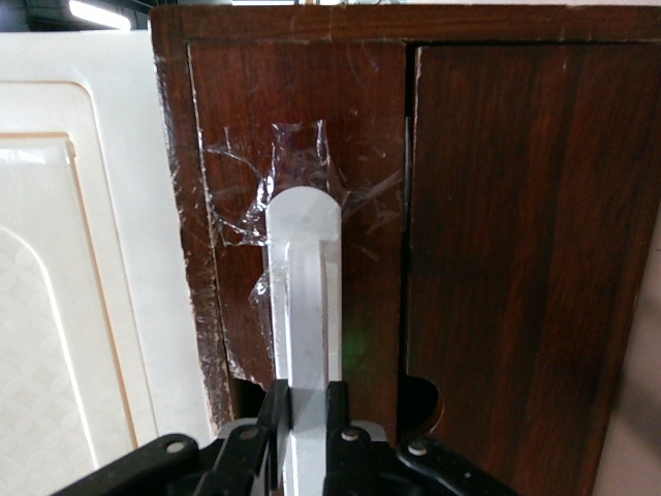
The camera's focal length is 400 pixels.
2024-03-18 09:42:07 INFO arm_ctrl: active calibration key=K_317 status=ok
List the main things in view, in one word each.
Cabinet, handle, tape, gripper, panel
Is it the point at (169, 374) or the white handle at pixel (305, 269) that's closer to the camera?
The white handle at pixel (305, 269)
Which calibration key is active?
K_317
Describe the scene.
A black gripper is positioned at a white handle taped to a dark brown wooden cabinet with clear tape. A white panel with a raised, gold-edged design stands to the left. A pale surface is visible at the right edge.
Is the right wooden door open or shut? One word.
Shut
